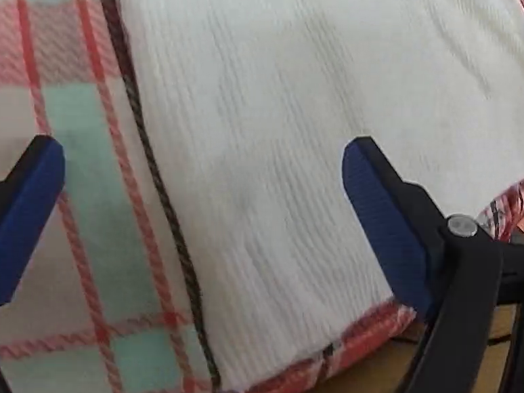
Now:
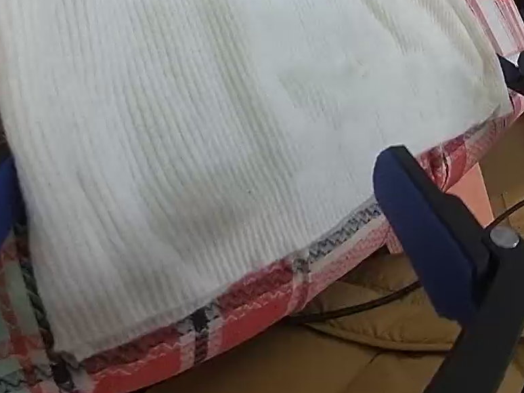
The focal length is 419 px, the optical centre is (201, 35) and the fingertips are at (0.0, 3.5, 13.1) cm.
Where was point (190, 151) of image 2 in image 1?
[328, 213]
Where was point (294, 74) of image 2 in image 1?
[400, 131]
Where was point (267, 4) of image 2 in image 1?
[375, 65]
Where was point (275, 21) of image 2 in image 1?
[382, 81]
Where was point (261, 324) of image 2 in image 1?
[370, 347]
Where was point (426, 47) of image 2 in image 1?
[506, 90]
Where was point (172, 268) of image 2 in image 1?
[316, 313]
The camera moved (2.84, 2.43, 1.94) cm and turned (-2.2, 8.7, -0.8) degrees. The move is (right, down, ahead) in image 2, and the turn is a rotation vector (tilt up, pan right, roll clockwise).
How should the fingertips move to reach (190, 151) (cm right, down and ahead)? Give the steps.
In image 1: (328, 213)
Lens distortion: too large to triangulate
Depth by eye ≈ 13.0 cm
Right of the camera = (x - centre x) × depth / focal length = (190 - 201) × 13.0 / 419 = -0.3 cm
Down from the camera = (y - centre y) × depth / focal length = (151 - 35) × 13.0 / 419 = 3.6 cm
Offset = (right, down, depth) - fingertips = (-0.3, 3.6, 13.0) - (0.0, 3.5, 13.1) = (-0.3, 0.1, -0.1) cm
Between the fingers? yes
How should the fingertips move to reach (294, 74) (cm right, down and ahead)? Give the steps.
In image 1: (400, 131)
Lens distortion: too large to triangulate
Depth by eye ≈ 17.0 cm
Right of the camera = (x - centre x) × depth / focal length = (294 - 201) × 17.0 / 419 = 3.8 cm
Down from the camera = (y - centre y) × depth / focal length = (74 - 35) × 17.0 / 419 = 1.6 cm
Offset = (right, down, depth) - fingertips = (3.8, 1.6, 17.0) - (0.0, 3.5, 13.1) = (3.8, -1.9, 3.9) cm
Between the fingers? no
